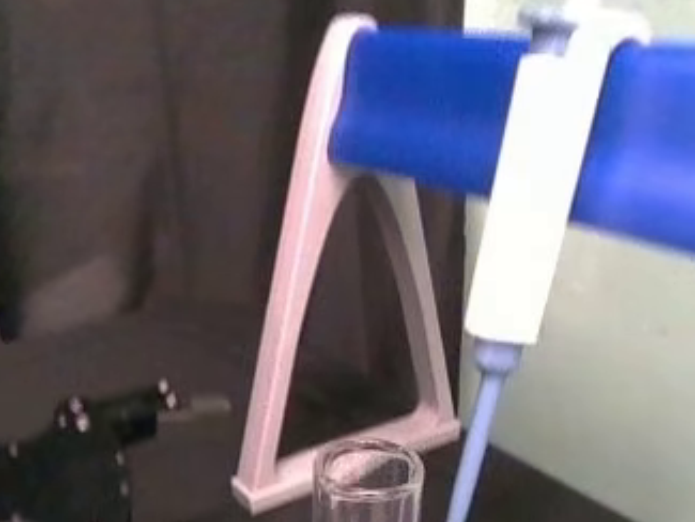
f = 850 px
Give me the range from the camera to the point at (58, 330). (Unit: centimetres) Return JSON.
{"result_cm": 75.1}

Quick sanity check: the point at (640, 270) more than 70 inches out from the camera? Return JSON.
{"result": false}

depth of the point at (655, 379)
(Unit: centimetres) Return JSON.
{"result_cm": 80.6}

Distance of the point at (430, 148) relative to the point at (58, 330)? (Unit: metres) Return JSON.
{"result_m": 0.478}

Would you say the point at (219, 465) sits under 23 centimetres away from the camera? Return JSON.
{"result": false}

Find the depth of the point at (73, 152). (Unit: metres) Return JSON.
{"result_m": 0.728}

